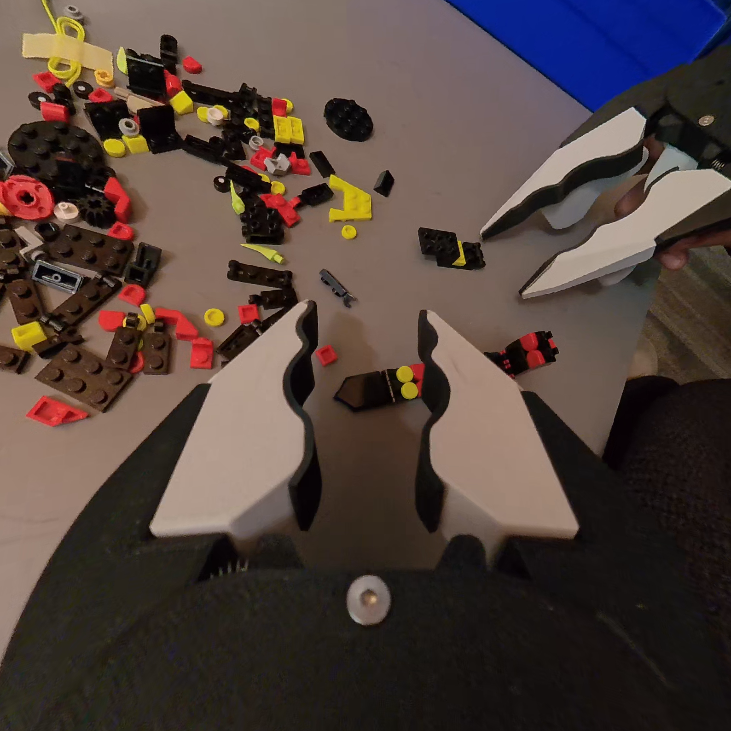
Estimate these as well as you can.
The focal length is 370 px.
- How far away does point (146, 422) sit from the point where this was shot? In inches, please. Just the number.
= 5.6
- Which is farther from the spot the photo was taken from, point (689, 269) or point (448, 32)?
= point (689, 269)
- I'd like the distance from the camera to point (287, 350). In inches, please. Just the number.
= 4.2
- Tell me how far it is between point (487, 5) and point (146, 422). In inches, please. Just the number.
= 16.9
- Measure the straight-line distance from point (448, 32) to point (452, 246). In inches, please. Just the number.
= 9.6
